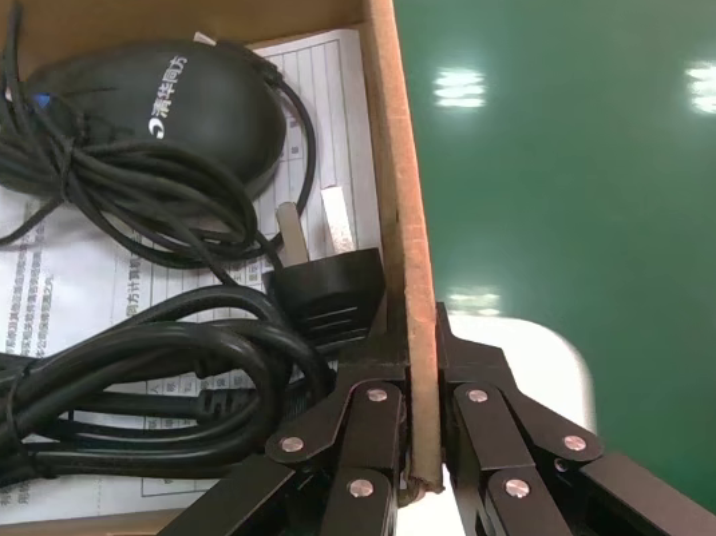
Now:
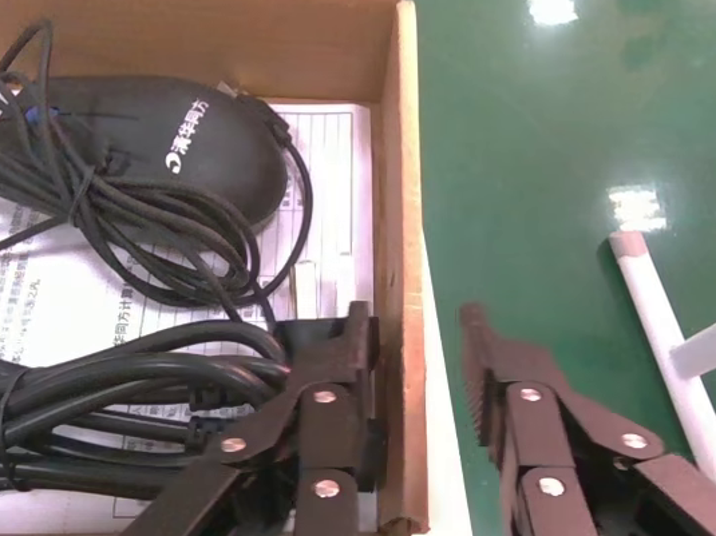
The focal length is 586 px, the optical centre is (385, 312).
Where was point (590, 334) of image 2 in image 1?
out of view
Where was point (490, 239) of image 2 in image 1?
[635, 385]
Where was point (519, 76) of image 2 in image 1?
[678, 230]
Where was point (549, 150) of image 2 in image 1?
[700, 304]
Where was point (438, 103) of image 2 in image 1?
[598, 251]
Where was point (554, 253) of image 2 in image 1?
[696, 405]
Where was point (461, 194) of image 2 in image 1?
[611, 339]
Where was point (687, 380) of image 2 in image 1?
out of view
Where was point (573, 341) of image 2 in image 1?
[706, 494]
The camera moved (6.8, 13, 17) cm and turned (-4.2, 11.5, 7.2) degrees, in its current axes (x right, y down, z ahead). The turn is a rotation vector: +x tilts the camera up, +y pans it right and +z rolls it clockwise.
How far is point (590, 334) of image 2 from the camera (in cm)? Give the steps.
Same point in image 1: out of view, so can't triangulate
Depth by eye ~ 92.4 cm
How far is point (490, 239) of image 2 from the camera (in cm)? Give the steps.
Same point in image 1: (635, 385)
Lens distortion: small
With the camera's turn undone = (635, 385) rotated by (4.2, -11.5, -7.2) degrees = (509, 316)
Shift in y = 316 - 239 = 77 px
Pixels from centre = 316 - 312 = 4 px
Depth = (focal length * move down - pixels from centre * move ahead) / shift = (586 * 13 - 4 * 17) / 77 = (7618 - 68) / 77 = 7550 / 77 = 98.1 cm
